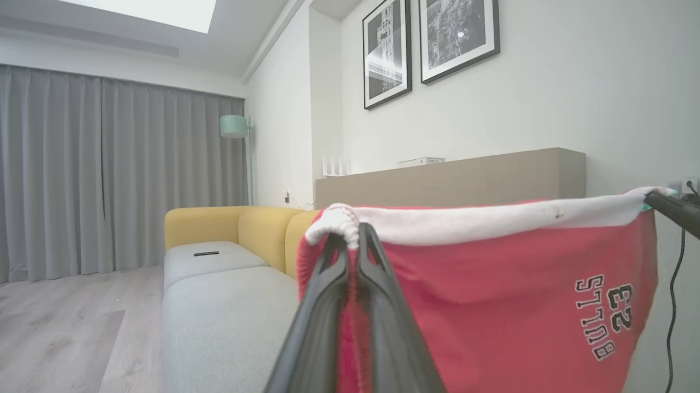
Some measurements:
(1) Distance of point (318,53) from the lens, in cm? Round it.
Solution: 207cm.
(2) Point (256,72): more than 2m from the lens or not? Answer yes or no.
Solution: Yes.
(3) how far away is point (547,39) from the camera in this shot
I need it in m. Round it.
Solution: 1.01m.
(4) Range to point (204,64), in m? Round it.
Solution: 3.24m.
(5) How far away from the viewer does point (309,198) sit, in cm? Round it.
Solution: 207cm.
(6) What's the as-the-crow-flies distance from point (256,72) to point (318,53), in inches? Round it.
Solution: 56in.
